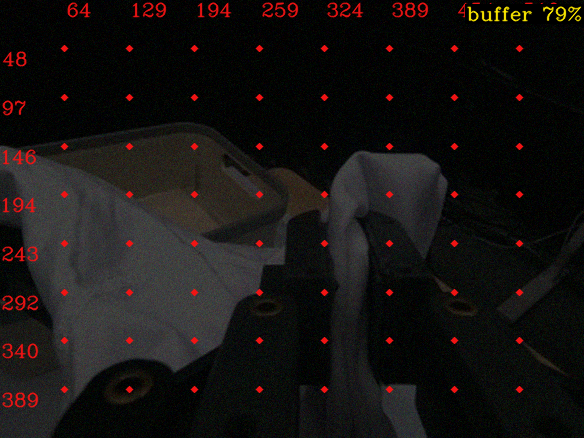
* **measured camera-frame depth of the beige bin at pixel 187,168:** 19.7 inches
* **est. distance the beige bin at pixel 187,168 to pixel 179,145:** 1.3 inches
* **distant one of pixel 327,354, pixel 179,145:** Pixel 179,145
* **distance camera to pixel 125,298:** 4.9 inches
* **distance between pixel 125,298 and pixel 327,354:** 2.9 inches
